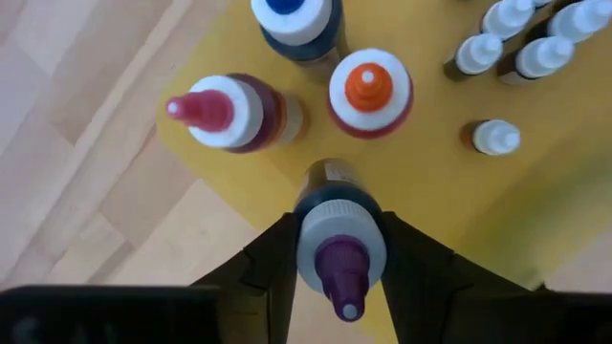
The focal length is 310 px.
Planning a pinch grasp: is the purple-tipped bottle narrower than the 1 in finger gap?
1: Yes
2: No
1: Yes
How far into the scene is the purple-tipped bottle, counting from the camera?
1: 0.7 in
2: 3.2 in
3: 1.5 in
2: 3.2 in
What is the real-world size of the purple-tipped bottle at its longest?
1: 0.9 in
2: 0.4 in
1: 0.9 in
